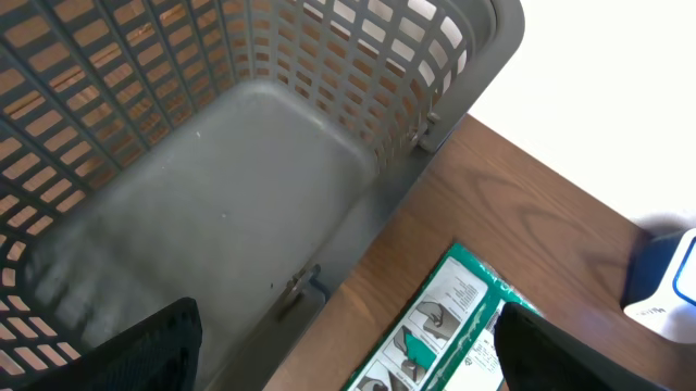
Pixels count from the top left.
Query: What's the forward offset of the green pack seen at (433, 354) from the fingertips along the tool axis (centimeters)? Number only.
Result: 20.4
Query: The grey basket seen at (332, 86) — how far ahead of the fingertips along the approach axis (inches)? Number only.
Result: 14.5
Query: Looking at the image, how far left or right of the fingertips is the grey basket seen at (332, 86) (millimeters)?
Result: left 23
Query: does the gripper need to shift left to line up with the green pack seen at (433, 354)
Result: no
